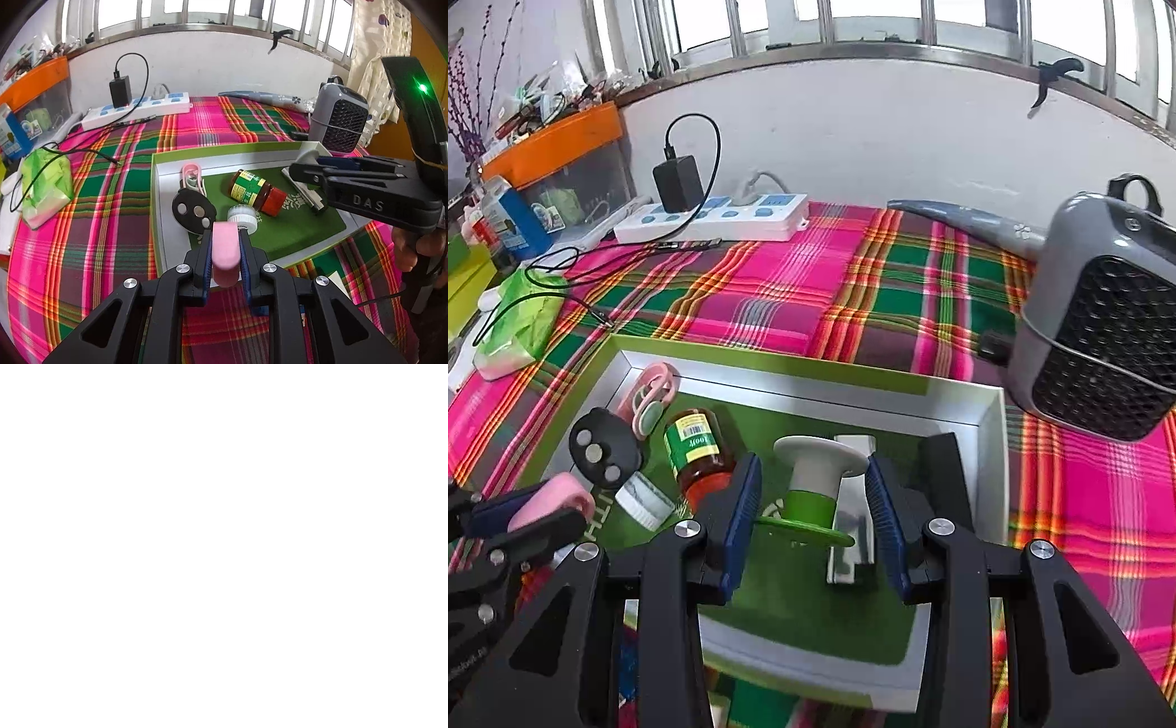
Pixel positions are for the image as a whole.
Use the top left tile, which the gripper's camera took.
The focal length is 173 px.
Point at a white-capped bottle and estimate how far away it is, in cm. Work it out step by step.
Pixel: (243, 217)
Endpoints: (229, 208), (257, 225)
Span in the image = sqrt((257 - 229)^2 + (225 - 208)^2) = 33 px
Real span: about 2.9 cm
Distance from the camera = focal length * real span / span in the image = 173 * 2.9 / 33 = 15.2 cm
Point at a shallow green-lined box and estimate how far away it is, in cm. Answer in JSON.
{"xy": [294, 241], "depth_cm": 16.1}
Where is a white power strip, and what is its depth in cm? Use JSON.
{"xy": [137, 109], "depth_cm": 29.4}
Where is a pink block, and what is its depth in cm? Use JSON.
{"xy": [225, 252], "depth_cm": 10.7}
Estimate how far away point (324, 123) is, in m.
0.23
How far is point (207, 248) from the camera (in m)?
0.10
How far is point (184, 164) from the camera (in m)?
0.20
